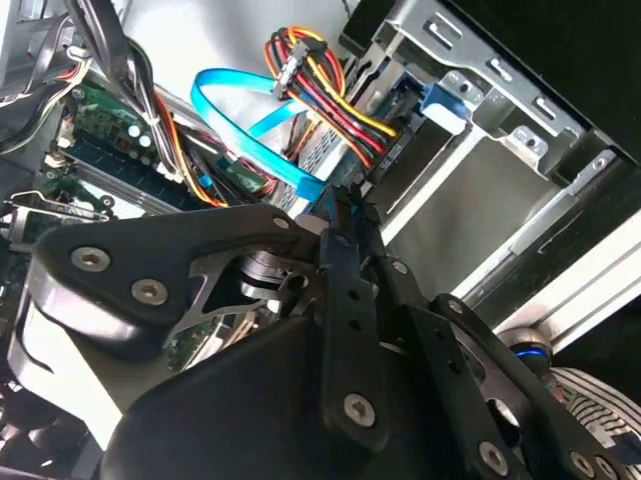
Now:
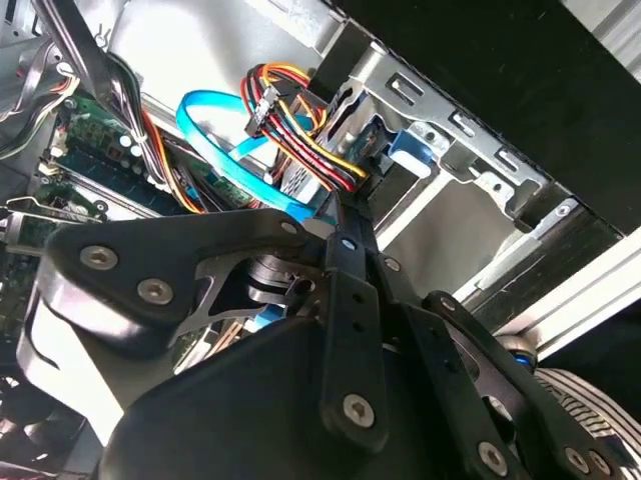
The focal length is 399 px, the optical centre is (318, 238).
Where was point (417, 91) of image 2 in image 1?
[455, 34]
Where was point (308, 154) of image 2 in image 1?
[338, 114]
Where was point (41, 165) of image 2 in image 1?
[47, 158]
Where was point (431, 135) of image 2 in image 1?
[464, 87]
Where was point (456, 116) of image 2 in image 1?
[494, 60]
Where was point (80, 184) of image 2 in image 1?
[87, 178]
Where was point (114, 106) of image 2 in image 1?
[127, 87]
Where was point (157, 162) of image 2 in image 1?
[170, 147]
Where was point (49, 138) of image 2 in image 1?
[56, 130]
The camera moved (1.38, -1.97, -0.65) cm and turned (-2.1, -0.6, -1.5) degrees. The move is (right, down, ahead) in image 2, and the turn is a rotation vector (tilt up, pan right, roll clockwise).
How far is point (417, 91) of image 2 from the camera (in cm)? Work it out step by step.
Same point in image 1: (455, 34)
Lens distortion: small
Corrected for the turn = (455, 34) rotated by (2.1, 0.6, 1.5) degrees = (468, 18)
Disparity in y = 18 - 91 = -73 px
Pixels from centre = 18 - 238 = -220 px
Depth = (focal length * move down - pixels from centre * move ahead) / disparity = (399 * (-1.97) - (-220) * (-0.65)) / (-73) = (-786.03 - 143) / (-73) = -929.03 / (-73) = 12.7 cm
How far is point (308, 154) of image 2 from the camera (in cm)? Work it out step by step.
Same point in image 1: (338, 114)
Lens distortion: small
Corrected for the turn = (338, 114) rotated by (2.1, 0.6, 1.5) degrees = (346, 98)
Disparity in y = 98 - 154 = -56 px
Pixels from centre = 98 - 238 = -140 px
Depth = (focal length * move down - pixels from centre * move ahead) / disparity = (399 * (-1.97) - (-140) * (-0.65)) / (-56) = (-786.03 - 91) / (-56) = -877.03 / (-56) = 15.7 cm
